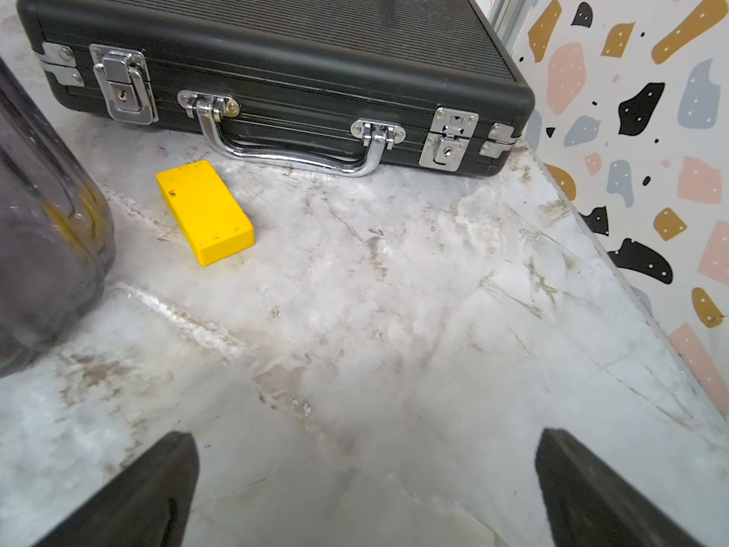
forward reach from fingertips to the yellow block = 10.8 centimetres.
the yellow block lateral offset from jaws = Left: 8.0 centimetres.
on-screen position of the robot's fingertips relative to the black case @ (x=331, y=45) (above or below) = Below.
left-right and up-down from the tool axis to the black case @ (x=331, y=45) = Left: 2.4 centimetres / up: 8.9 centimetres.
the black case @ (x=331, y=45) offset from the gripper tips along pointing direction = 17.5 centimetres.
